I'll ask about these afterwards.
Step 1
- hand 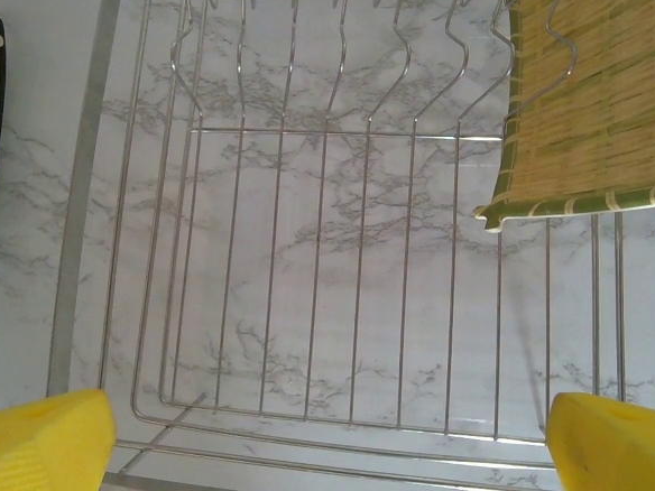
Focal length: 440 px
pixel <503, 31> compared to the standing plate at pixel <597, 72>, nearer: The standing plate at pixel <597, 72>
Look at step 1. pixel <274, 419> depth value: 31 cm
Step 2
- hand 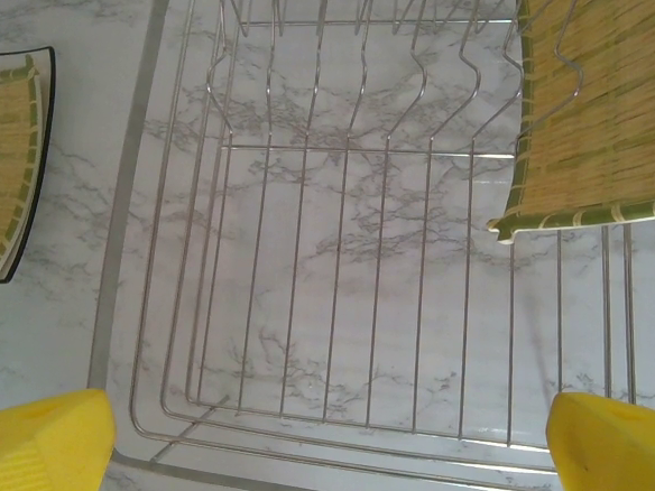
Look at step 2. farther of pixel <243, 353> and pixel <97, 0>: Pixel <97, 0>
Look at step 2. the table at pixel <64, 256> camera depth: 38 cm
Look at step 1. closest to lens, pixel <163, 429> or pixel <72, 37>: Pixel <163, 429>
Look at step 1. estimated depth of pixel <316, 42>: 35 cm
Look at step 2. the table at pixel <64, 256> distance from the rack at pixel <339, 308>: 24 cm
